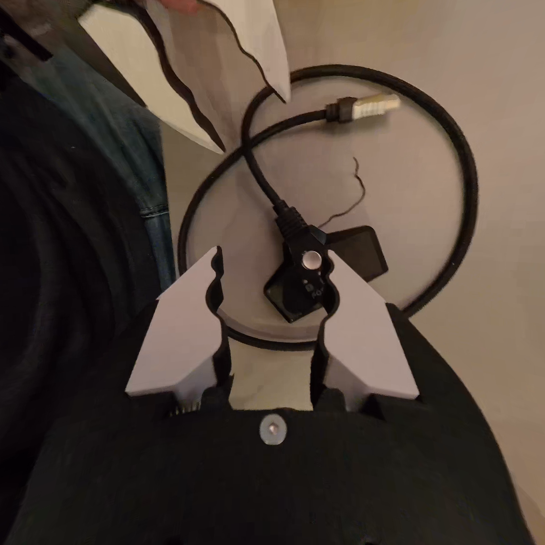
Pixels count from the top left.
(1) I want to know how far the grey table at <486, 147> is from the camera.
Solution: Around 18.5 cm.
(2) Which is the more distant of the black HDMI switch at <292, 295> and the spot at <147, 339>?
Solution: The black HDMI switch at <292, 295>.
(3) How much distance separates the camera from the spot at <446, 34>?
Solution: Around 19.2 cm.
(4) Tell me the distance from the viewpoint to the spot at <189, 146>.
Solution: Around 22.8 cm.
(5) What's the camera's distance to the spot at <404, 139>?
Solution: Around 19.6 cm.
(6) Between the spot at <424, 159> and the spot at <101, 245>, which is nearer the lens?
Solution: The spot at <424, 159>.
